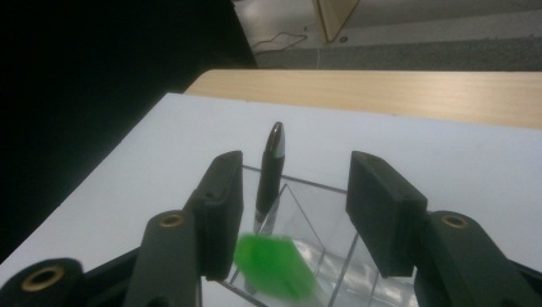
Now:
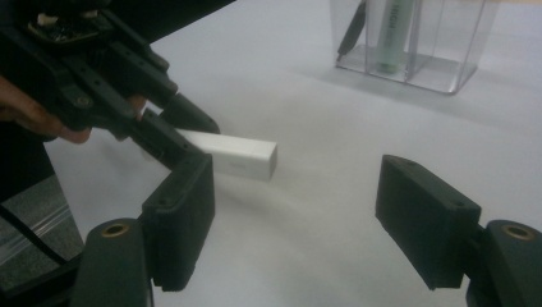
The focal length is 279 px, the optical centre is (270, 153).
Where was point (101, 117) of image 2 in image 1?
moved
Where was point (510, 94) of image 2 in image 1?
out of view
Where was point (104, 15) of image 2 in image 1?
out of view
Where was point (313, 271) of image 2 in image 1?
out of view
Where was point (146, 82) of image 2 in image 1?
out of view
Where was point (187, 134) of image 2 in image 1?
out of view
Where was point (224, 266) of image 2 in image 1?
out of view
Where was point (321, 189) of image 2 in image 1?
out of view
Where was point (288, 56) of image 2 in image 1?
hidden
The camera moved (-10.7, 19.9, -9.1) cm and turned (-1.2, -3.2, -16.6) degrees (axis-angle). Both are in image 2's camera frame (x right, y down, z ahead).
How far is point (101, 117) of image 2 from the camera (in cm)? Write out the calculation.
In image 1: it moved, so can't triangulate
Estimated depth ~ 15.0 cm
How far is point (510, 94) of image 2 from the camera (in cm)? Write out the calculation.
In image 1: out of view, so can't triangulate
Estimated depth ~ 22.8 cm
